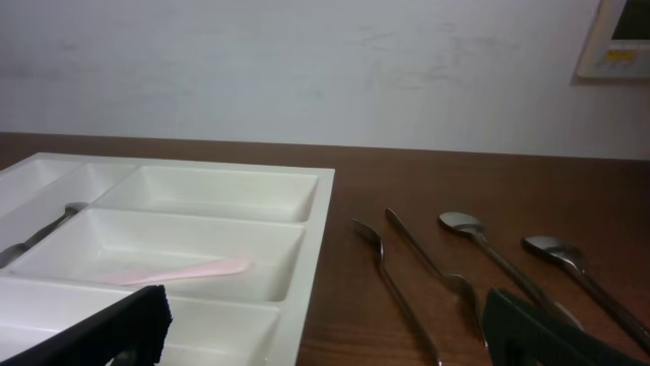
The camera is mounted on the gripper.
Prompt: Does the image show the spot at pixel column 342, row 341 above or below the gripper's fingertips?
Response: below

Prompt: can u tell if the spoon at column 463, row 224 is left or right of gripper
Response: right

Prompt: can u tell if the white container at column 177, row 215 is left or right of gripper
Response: left

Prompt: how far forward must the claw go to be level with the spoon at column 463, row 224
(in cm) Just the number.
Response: 27.4

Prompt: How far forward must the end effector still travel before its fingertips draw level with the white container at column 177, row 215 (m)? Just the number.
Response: 0.227

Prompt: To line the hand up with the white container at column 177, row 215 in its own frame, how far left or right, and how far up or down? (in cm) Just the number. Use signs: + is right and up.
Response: -15.4, -10.4

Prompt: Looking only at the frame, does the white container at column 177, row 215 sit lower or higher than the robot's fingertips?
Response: higher

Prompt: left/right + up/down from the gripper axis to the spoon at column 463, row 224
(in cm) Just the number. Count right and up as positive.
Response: 17.1, -14.3

